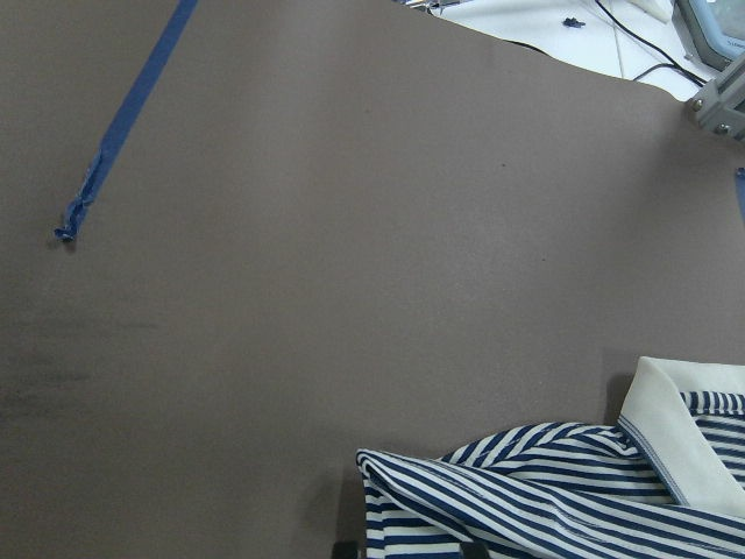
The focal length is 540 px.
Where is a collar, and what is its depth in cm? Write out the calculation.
Pixel: (655, 418)
Opposite edges: (682, 362), (682, 504)
Apparent span = 504 − 362 = 142 px
Real span ≈ 7.4 cm
Depth = focal length × real span ÷ apparent span = 540 × 7.4 ÷ 142 = 28.1 cm
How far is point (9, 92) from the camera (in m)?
0.268
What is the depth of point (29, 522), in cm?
18.8
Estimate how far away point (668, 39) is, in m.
0.691
